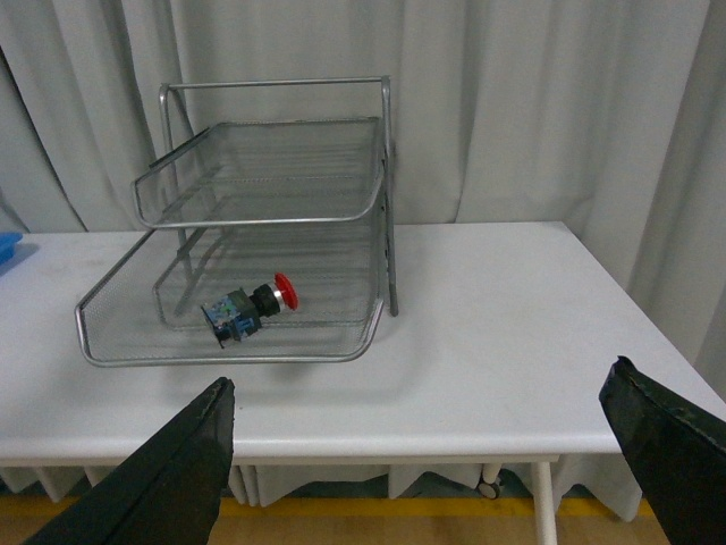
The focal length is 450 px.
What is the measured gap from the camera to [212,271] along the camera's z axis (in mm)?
660

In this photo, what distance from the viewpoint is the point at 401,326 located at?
54.5 cm

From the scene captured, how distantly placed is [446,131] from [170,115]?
398mm

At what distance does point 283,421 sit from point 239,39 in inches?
19.51

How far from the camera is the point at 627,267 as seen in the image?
2.408 feet

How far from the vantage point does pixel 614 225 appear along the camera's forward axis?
713mm

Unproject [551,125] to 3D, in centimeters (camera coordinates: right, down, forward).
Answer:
(27.9, -22.6, 66.5)

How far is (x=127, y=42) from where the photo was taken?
0.623m

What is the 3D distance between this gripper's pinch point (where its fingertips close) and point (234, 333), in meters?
0.351

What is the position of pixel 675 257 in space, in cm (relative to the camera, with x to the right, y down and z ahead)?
(51.9, -3.5, 74.4)

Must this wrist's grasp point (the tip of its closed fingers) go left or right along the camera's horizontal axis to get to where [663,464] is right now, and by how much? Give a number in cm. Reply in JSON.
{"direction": "right", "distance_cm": 4.7}

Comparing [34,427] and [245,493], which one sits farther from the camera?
[245,493]

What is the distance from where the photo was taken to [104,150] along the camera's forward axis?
0.682m

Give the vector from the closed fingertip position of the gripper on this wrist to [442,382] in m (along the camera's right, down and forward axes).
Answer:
(0.074, 0.084, 0.364)

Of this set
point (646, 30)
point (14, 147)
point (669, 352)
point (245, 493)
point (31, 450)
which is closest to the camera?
point (31, 450)

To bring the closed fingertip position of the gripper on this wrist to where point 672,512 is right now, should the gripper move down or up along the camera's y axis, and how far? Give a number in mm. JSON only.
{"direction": "down", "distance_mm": 20}

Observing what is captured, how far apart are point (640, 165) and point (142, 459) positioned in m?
0.757

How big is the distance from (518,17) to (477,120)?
5.47 inches

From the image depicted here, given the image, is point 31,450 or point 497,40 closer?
point 31,450

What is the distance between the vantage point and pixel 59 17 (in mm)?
579

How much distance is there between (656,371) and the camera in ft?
1.532

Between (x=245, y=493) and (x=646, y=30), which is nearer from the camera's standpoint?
(x=646, y=30)

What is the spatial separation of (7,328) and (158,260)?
8.75 inches

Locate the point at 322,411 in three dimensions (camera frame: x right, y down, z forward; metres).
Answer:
(-0.039, 0.128, 0.434)

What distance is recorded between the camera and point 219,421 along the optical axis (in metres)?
0.090

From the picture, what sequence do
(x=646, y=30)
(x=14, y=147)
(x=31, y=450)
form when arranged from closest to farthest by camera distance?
(x=31, y=450) → (x=646, y=30) → (x=14, y=147)

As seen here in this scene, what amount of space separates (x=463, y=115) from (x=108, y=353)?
560mm
